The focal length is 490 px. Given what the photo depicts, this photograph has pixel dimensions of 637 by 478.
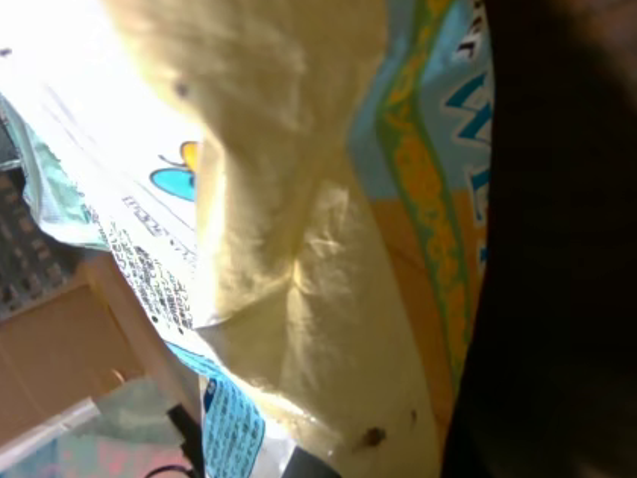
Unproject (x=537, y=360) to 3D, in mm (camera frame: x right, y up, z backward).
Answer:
(36, -20, -76)

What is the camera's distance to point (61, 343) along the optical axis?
0.98 metres

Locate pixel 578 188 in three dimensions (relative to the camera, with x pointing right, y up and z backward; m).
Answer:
(0.032, 0.006, -0.058)

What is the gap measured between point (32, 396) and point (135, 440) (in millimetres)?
216

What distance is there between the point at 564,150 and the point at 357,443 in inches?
1.79

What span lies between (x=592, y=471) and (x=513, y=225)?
44 mm

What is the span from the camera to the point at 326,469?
0.06 metres

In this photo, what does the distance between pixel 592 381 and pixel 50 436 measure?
1.12m

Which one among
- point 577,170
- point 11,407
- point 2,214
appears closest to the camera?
point 577,170

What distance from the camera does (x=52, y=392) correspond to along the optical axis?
0.97 m

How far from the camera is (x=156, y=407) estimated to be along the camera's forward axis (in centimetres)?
106.5

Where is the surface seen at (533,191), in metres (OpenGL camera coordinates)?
(0.029, 0.006, -0.064)

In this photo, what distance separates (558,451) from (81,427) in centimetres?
110.0

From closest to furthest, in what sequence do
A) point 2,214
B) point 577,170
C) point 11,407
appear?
point 577,170
point 2,214
point 11,407

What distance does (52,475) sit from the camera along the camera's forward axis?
3.225ft

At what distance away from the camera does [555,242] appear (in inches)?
2.52

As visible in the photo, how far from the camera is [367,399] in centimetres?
6.3

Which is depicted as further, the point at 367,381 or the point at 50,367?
the point at 50,367

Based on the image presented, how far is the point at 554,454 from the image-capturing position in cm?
8.2

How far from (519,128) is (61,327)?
41.67 inches

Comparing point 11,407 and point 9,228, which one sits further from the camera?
point 11,407

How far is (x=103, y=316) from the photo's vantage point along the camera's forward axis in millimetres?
1007

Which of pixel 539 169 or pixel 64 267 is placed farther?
pixel 64 267
